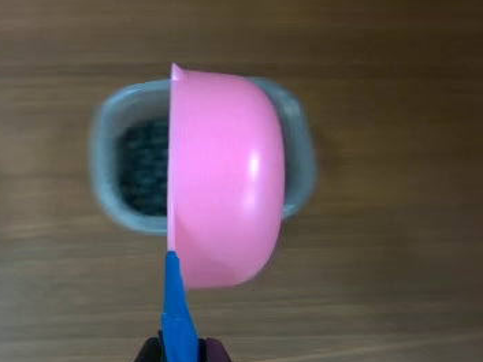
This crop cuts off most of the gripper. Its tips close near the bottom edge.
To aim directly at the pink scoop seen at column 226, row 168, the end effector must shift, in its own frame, up.
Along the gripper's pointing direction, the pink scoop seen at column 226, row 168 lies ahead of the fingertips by 33 mm.
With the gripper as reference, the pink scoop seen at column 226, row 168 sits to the right.
